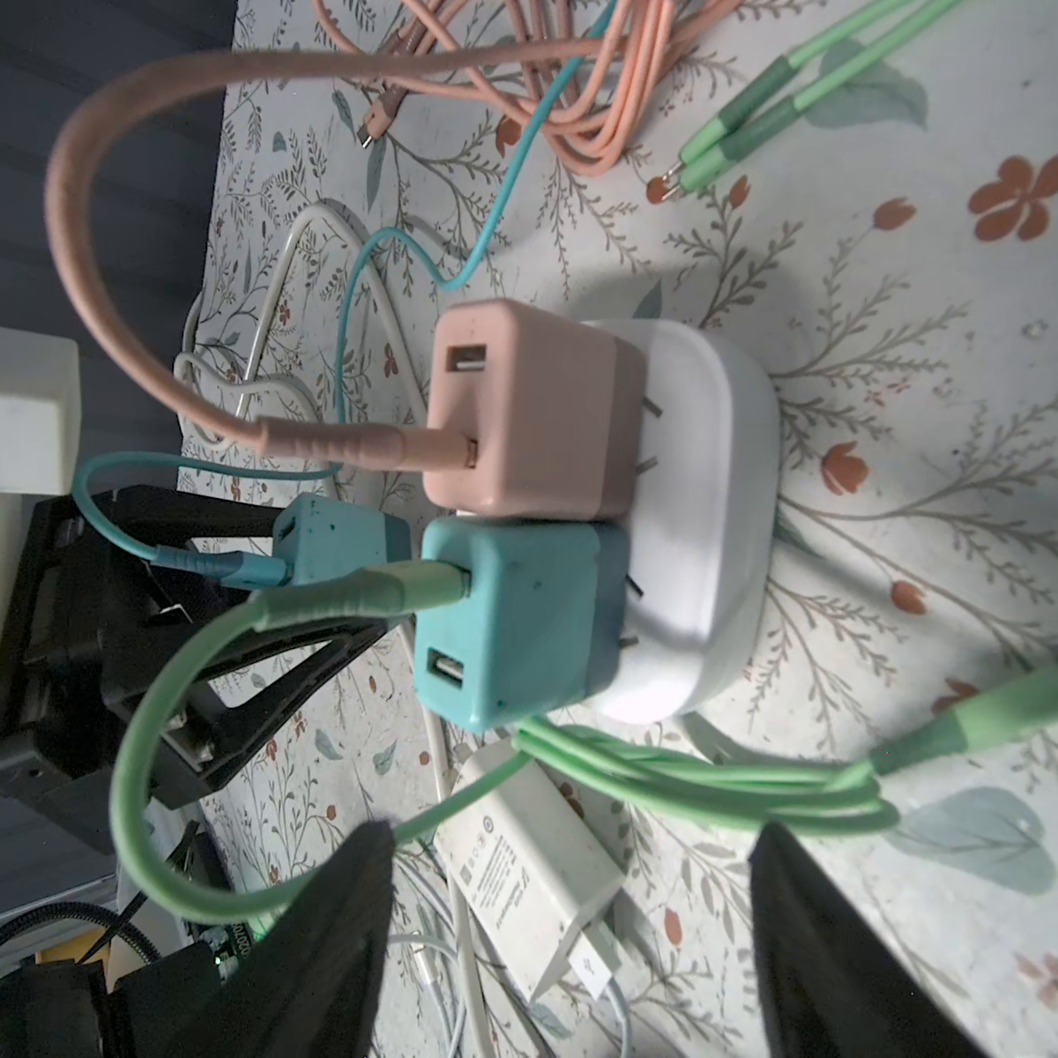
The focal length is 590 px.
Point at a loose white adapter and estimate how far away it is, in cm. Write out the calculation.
Pixel: (533, 871)
Edge pixels: (476, 919), (593, 836)
Size in pixels = √((593 − 476)² + (919 − 836)²) = 143 px
Physical size ≈ 4.8 cm
Distance = focal length × physical size / size in pixels = 590 × 4.8 / 143 = 19.8 cm
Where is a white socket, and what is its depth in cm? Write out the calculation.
Pixel: (708, 512)
Edge pixels: (621, 522), (773, 520)
Size in pixels = √((773 − 621)² + (522 − 520)²) = 152 px
Physical size ≈ 3.8 cm
Distance = focal length × physical size / size in pixels = 590 × 3.8 / 152 = 14.8 cm
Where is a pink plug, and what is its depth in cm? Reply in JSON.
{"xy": [525, 413], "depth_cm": 11.6}
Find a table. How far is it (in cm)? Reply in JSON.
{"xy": [1039, 413], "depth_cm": 11.9}
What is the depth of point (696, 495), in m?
0.138
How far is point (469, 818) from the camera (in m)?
0.201
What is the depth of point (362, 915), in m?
0.078
